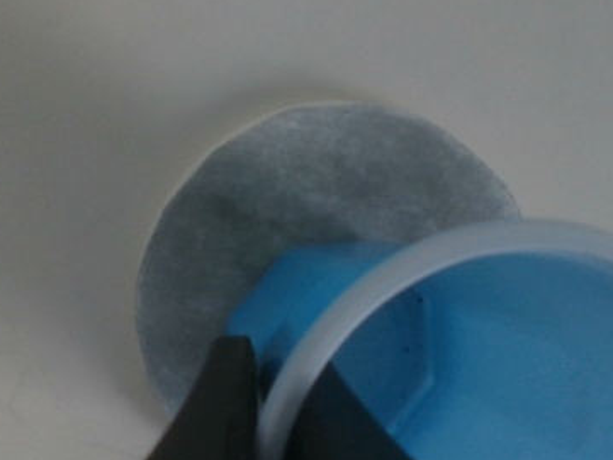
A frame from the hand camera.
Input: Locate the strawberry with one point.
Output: I don't see a strawberry.
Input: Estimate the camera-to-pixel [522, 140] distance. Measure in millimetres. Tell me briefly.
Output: Pixel [522, 140] sits about 170 mm away.
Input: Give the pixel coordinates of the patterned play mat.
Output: I don't see a patterned play mat.
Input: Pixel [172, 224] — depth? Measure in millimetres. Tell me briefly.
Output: It's about 154 mm away.
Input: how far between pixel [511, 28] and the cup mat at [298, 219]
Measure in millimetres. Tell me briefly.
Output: ~62 mm
